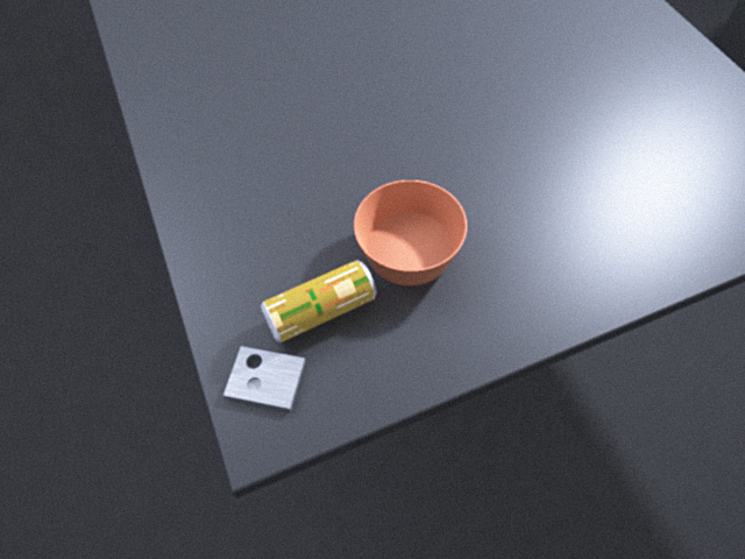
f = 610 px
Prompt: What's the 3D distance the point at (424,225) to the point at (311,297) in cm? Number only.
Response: 20.1

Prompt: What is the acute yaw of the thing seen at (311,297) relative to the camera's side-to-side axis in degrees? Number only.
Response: 27

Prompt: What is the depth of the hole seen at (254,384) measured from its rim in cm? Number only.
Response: 0.5

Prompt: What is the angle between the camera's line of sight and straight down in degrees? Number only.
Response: 31

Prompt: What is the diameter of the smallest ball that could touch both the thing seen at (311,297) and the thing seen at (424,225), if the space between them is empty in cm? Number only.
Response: 1.0

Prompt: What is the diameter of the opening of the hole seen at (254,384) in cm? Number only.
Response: 1.7

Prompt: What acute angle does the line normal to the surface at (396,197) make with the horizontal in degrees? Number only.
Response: 14

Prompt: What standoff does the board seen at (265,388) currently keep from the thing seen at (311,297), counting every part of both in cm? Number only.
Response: 1.3

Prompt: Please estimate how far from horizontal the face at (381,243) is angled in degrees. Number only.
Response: 0

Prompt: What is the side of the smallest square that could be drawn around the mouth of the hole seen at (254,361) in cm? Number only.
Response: 1.9

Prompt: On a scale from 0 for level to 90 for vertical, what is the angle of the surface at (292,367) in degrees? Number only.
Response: 0

